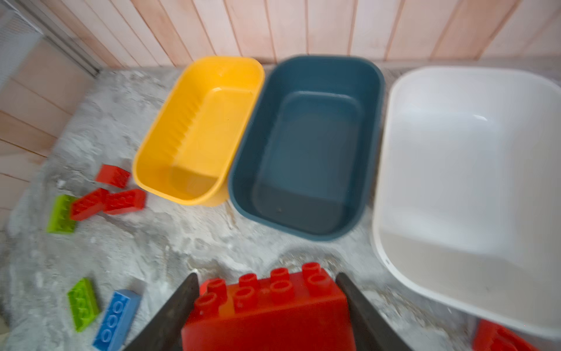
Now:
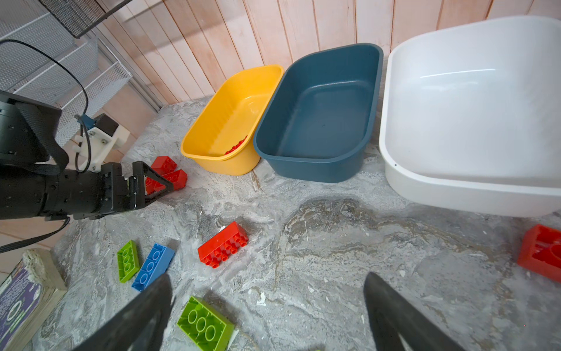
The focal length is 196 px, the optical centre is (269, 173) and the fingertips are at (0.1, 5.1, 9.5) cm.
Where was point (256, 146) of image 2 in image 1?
[232, 195]
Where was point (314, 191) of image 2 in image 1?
[294, 239]
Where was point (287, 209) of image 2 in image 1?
[266, 257]
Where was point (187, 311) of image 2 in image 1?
out of view
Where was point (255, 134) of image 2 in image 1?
[229, 178]
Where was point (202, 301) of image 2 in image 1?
out of view
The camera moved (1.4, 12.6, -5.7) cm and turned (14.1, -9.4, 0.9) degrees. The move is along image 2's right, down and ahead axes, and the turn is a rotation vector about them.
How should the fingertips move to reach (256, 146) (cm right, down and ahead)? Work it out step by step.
In image 1: (232, 195)
Lens distortion: small
Without the rotation = (232, 195) rotated by (-14.1, 9.4, -0.9) degrees = (264, 246)
Shift in y = 246 - 146 = 100 px
Pixels from centre = 246 - 173 = 73 px
Depth = (focal length · move down - pixels from centre · move ahead) / shift = (196 · 12.6 - 73 · (-5.7)) / 100 = (2469.6 - (-416.1)) / 100 = 2885.7 / 100 = 28.9 cm
Right of the camera ≈ -1.8 cm
Down from the camera ≈ -3.7 cm
Offset = (right, down, depth) - fingertips = (-1.8, -3.7, 28.9) - (0.1, 5.1, 9.5) = (-1.9, -8.8, 19.4) cm
Between the fingers? no
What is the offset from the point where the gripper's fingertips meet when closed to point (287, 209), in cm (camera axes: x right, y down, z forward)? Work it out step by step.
In image 1: (266, 257)
Lens distortion: small
Without the rotation = (266, 257) rotated by (-14.1, 9.4, -0.9) degrees = (303, 324)
Shift in y = 324 - 209 = 115 px
Pixels from centre = 324 - 173 = 151 px
Depth = (focal length · move down - pixels from centre · move ahead) / shift = (196 · 12.6 - 151 · (-5.7)) / 115 = (2469.6 - (-860.7)) / 115 = 3330.3 / 115 = 29.0 cm
Right of the camera ≈ 2.8 cm
Down from the camera ≈ 5.0 cm
Offset = (right, down, depth) - fingertips = (2.8, 5.0, 29.0) - (0.1, 5.1, 9.5) = (2.7, -0.1, 19.5) cm
Between the fingers? no
